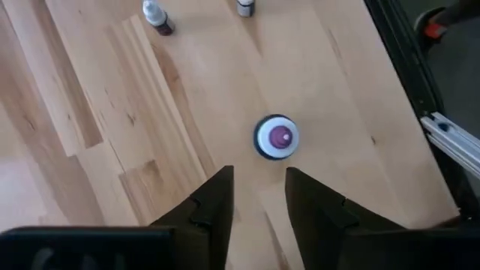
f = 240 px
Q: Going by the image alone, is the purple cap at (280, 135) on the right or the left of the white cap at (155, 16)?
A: Right
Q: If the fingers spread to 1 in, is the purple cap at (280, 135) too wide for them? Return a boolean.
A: False
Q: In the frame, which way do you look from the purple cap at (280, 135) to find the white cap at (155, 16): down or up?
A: Up
